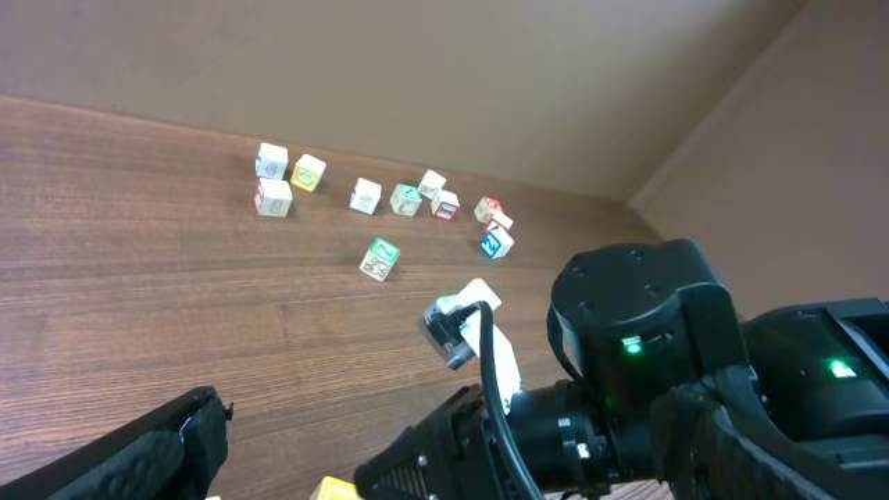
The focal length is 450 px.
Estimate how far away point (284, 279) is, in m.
0.433
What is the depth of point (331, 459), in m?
0.330
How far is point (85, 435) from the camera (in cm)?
27.0
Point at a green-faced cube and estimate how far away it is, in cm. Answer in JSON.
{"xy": [381, 260], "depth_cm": 48.6}
